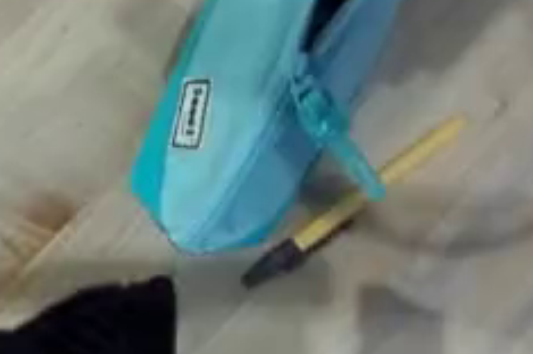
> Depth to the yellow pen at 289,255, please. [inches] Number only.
16.3
